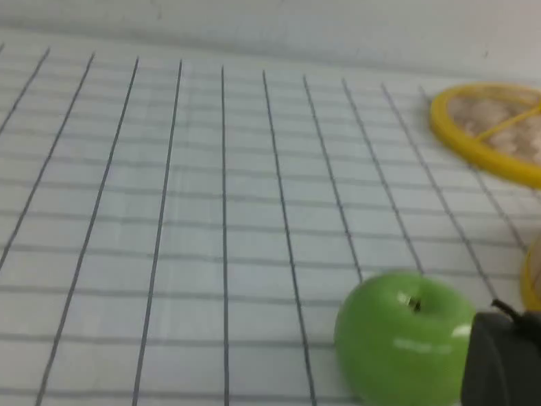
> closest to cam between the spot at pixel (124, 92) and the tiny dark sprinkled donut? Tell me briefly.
I don't see any tiny dark sprinkled donut in this image.
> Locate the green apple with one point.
(401, 343)
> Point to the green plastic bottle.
I can't see the green plastic bottle here.
